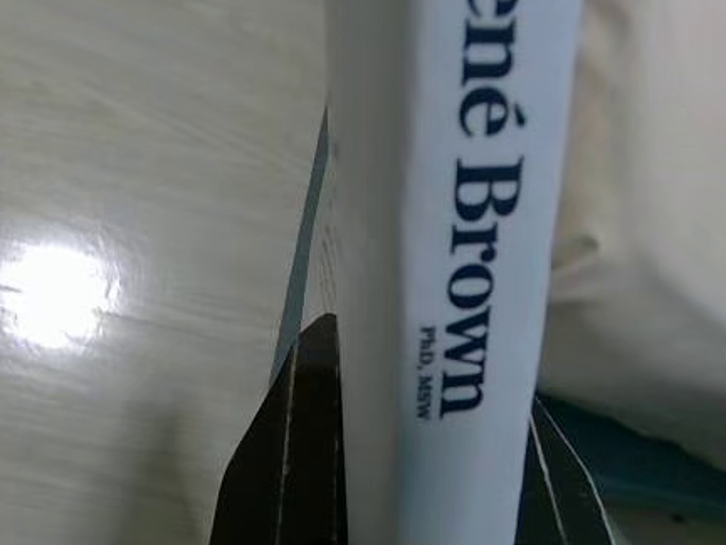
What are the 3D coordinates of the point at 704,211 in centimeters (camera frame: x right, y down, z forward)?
(16.2, -2.9, 32.6)

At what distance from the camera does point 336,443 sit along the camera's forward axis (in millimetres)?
69

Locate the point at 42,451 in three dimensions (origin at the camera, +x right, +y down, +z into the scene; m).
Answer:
(-0.274, 0.153, 0.574)

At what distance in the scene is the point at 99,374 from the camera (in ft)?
2.012

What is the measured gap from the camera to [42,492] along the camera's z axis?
56.3 centimetres

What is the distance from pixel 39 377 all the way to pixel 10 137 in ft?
0.775

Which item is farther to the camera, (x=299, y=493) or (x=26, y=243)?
(x=26, y=243)

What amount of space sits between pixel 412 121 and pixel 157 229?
2.169ft

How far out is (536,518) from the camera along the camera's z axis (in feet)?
0.220

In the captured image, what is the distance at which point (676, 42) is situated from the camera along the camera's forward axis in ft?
1.144

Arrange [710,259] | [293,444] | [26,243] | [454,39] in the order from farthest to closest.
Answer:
1. [26,243]
2. [710,259]
3. [293,444]
4. [454,39]

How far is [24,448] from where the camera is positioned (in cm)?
56.8

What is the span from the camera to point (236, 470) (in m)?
0.069

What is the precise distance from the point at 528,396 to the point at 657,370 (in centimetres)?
31.9

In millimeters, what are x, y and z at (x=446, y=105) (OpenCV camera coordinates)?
(6, -12, 48)

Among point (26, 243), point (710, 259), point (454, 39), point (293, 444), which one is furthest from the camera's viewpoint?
point (26, 243)

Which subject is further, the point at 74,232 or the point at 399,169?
the point at 74,232

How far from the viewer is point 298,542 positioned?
0.065 metres

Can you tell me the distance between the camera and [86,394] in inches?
23.76

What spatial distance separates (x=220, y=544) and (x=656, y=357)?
320mm

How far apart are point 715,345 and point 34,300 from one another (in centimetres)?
54.4

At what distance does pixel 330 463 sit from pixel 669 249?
29.9cm

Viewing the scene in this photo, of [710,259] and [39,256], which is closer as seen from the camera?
[710,259]
